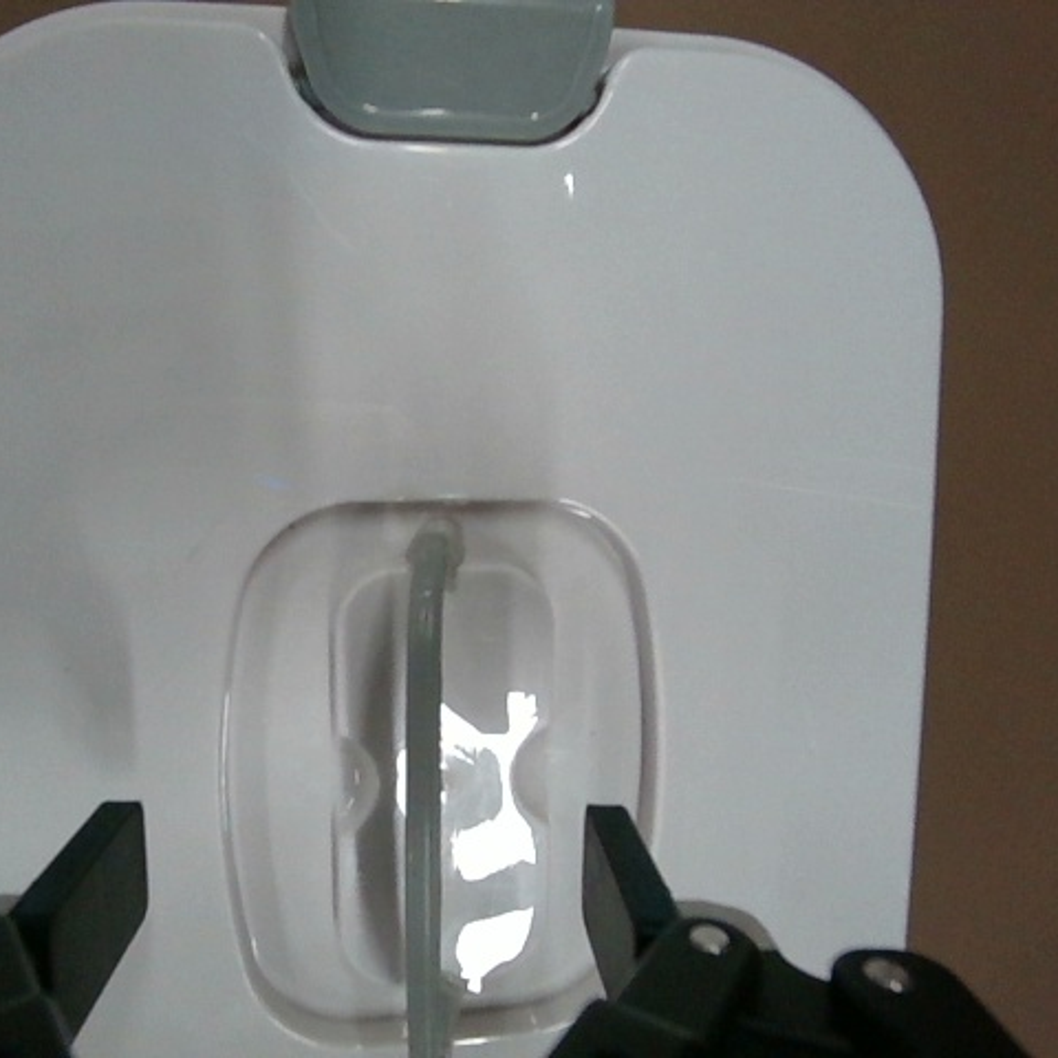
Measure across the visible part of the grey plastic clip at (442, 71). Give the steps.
Physical size ≈ 5.9 cm
Endpoints: (305, 71), (600, 71)
Size in pixels = 600 - 305 = 295 px
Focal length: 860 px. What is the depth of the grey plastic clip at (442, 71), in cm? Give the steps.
Distance = focal length × physical size / size in pixels = 860 × 5.9 / 295 = 17.2 cm
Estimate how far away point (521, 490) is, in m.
0.182
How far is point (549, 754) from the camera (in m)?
0.189
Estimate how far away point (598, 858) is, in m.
0.139
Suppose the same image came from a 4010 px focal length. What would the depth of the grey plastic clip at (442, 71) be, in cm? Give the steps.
Distance = focal length × physical size / size in pixels = 4010 × 5.9 / 295 = 80.2 cm
